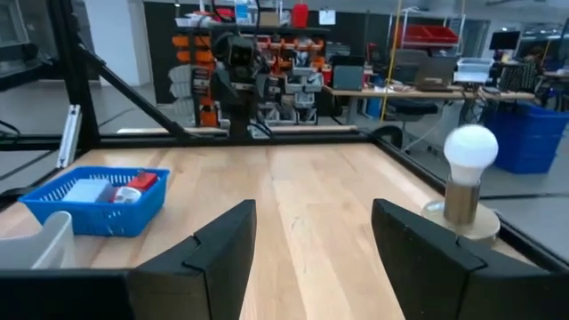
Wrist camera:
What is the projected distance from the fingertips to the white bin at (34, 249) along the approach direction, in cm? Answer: 14 cm
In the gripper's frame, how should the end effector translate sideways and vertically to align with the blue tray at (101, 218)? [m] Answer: left by 0.24 m; down by 0.14 m
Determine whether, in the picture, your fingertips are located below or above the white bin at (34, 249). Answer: above
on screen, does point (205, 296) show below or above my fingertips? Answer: below
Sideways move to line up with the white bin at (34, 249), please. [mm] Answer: left by 268 mm
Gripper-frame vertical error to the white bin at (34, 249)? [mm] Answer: down by 131 mm
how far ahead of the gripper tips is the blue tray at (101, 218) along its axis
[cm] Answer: 21 cm
